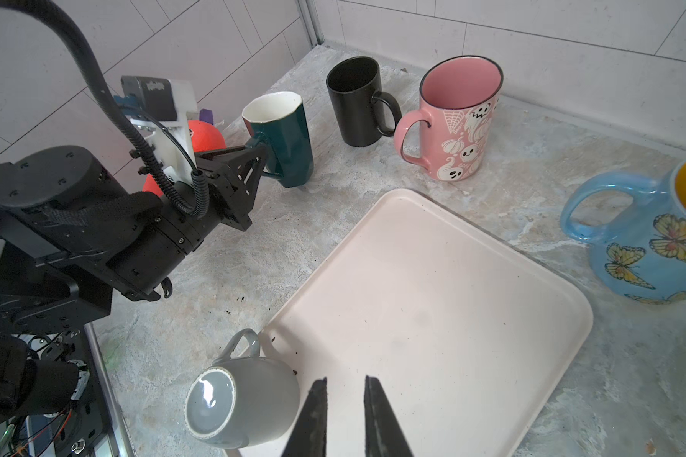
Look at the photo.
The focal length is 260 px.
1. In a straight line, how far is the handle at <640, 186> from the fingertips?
0.290 metres
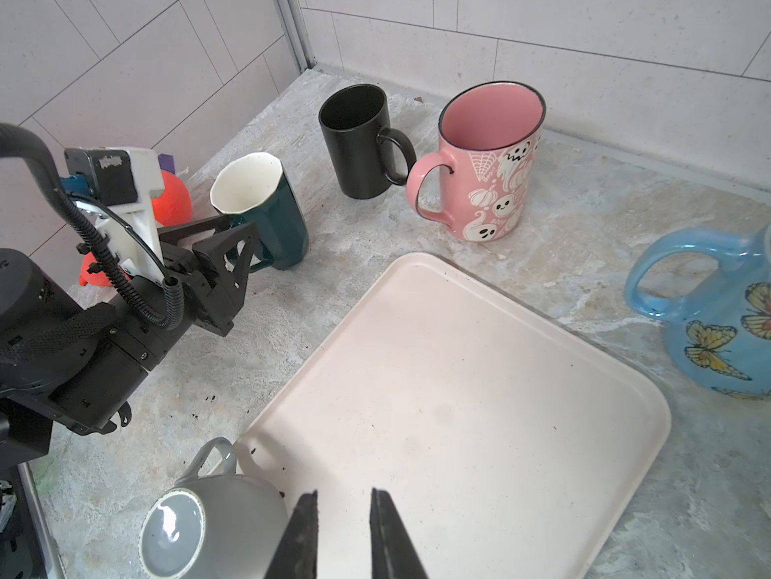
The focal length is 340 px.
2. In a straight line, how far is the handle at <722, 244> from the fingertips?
0.290 metres
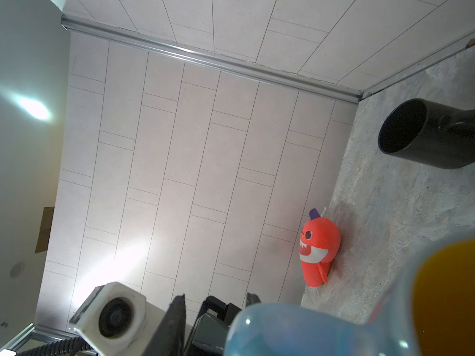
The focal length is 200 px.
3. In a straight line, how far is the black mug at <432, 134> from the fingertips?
0.374 metres
